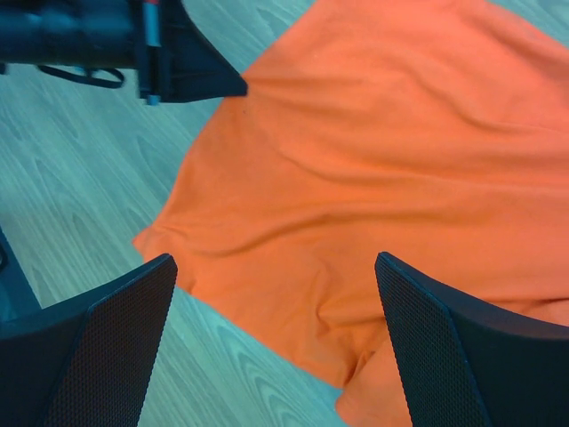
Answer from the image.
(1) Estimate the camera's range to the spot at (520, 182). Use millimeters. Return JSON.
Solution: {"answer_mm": 309}
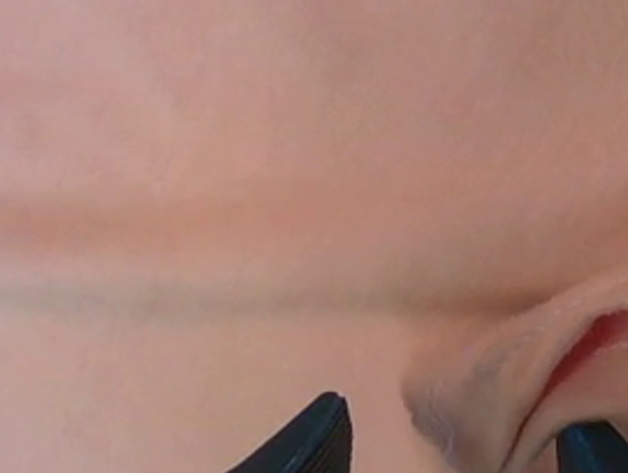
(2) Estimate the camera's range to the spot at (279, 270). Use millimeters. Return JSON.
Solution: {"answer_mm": 181}
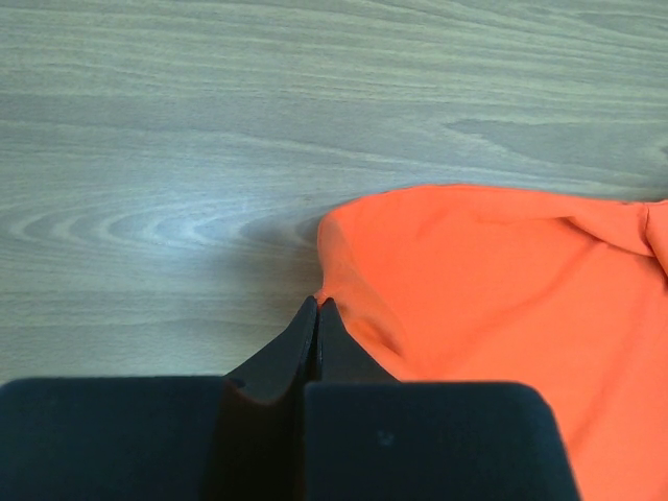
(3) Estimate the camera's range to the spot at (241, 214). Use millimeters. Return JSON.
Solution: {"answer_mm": 259}
